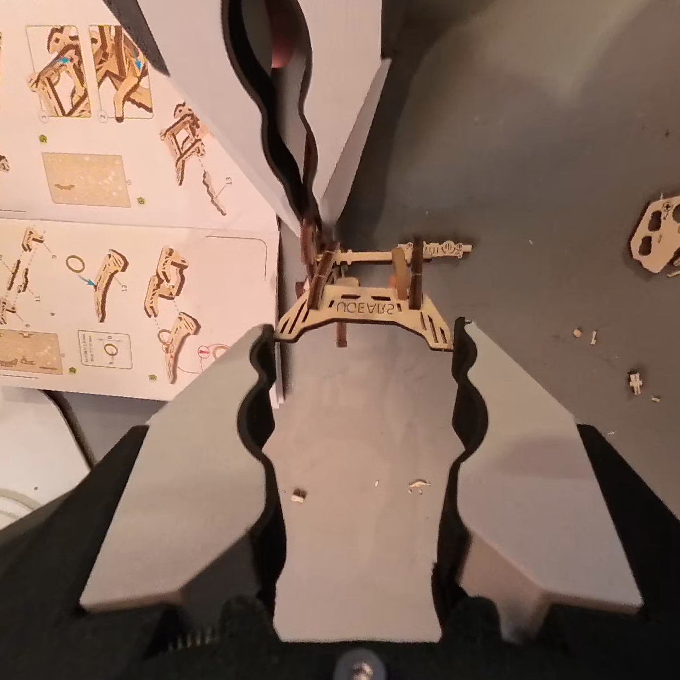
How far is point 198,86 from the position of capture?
129 millimetres

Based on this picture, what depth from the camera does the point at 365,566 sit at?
25.8cm

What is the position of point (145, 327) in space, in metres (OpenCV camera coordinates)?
(-0.096, -0.004, 0.229)

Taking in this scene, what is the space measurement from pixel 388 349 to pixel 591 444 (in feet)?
0.46

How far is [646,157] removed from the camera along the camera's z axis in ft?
0.57

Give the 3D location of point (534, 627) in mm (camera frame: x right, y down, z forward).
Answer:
(28, 41, 58)

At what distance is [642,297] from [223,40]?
18.5 centimetres

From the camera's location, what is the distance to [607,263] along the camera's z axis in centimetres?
18.8

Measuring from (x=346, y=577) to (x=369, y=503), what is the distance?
0.194ft

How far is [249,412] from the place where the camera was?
98mm

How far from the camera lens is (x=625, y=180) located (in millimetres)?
178

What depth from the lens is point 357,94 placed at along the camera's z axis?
0.415 feet

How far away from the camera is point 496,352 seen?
11.3 centimetres

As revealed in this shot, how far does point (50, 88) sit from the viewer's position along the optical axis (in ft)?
0.69

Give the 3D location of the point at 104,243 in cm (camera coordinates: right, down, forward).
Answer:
(-11.3, -4.5, 22.7)
